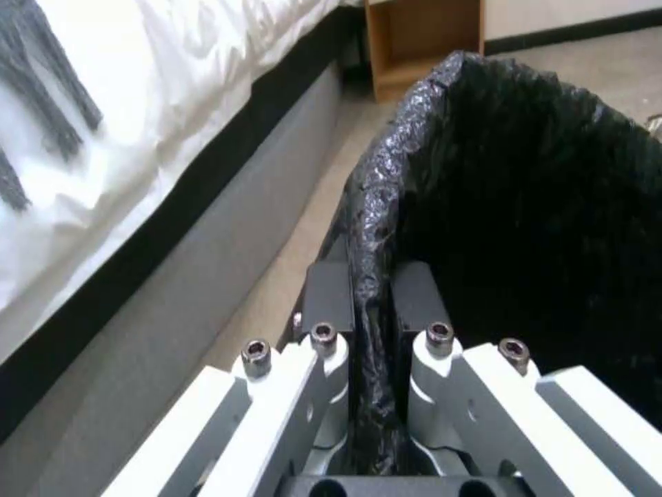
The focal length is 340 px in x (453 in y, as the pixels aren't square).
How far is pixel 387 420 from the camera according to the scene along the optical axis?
97 mm

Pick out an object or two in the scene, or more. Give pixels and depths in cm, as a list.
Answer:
- trash bin (538, 208): 18.8 cm

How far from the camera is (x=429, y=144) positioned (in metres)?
0.14

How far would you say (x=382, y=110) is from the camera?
4.259 feet

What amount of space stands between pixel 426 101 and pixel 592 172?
0.11m

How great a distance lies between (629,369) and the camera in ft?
0.63

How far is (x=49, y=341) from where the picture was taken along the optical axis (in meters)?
0.39

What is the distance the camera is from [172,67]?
1.614 feet

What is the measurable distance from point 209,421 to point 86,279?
1.376 ft

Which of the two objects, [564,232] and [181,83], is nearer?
[564,232]

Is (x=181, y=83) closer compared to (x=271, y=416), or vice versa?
(x=271, y=416)

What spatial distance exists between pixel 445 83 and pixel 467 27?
58.05 inches

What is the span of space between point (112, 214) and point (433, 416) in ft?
1.44

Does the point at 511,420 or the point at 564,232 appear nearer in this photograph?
the point at 511,420

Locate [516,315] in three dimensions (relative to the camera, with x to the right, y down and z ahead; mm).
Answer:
(115, 30, 212)

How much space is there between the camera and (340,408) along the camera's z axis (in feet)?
0.31

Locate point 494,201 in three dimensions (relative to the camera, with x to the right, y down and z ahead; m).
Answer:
(0.088, -0.020, 0.184)

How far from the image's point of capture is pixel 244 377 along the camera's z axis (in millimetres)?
88
